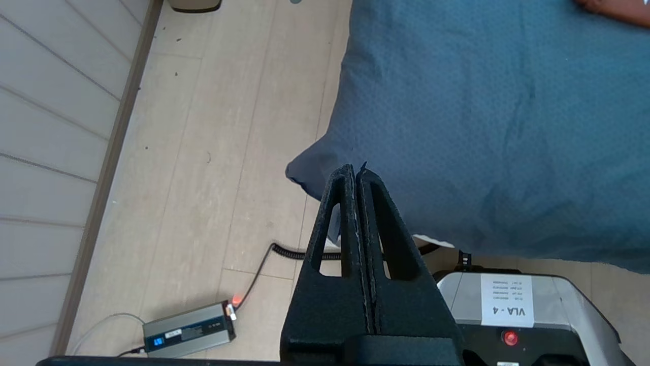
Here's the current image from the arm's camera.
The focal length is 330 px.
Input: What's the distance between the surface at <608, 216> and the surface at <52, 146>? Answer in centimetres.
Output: 123.6
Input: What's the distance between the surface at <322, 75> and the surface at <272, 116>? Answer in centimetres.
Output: 21.5
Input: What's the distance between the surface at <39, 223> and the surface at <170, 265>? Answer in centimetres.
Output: 37.0
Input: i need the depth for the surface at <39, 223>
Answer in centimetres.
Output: 92.1
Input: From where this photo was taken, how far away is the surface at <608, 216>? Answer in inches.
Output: 14.9
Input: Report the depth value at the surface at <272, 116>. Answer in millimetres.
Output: 1075
